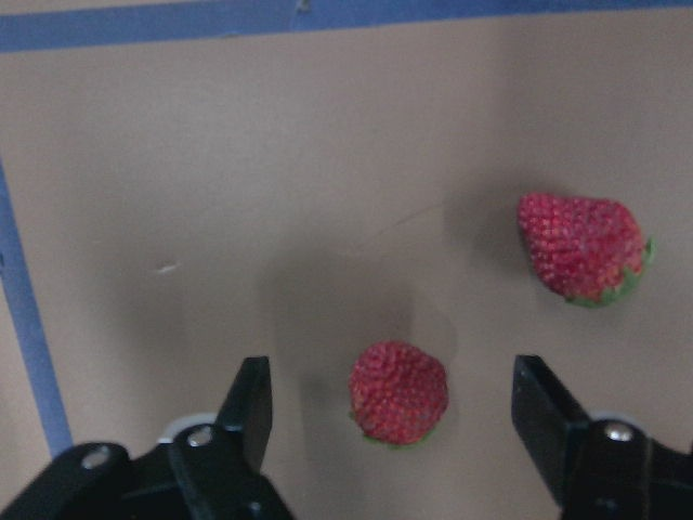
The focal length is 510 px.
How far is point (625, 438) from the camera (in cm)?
10.2
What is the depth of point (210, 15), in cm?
14.1
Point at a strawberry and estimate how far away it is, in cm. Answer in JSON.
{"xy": [590, 255], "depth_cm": 13.4}
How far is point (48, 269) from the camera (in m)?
0.16
